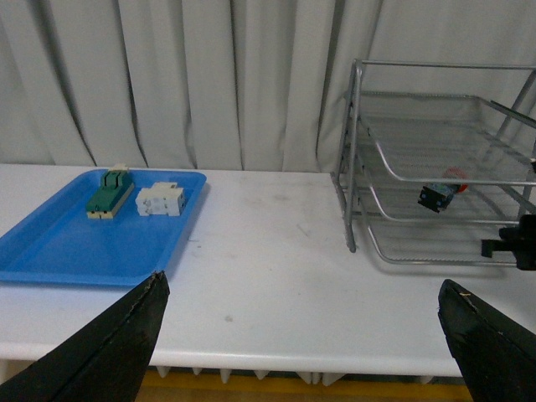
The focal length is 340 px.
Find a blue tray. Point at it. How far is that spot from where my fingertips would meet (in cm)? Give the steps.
Where the fingertips would meet: pixel (297, 276), depth ≈ 10.2 cm
Blue tray: pixel (50, 252), depth ≈ 51.6 cm
Ahead = object depth - fingertip depth = 51.6 - 10.2 = 41.4 cm
Right of the fingertips ≈ -34.7 cm
Down from the fingertips ≈ 5.1 cm
Distance = √(ahead² + right² + down²) = √(41.4² + (-34.7)² + 5.1²) = 54.3 cm
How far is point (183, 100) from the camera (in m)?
0.669
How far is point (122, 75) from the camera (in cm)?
64.5
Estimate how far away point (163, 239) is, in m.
0.545
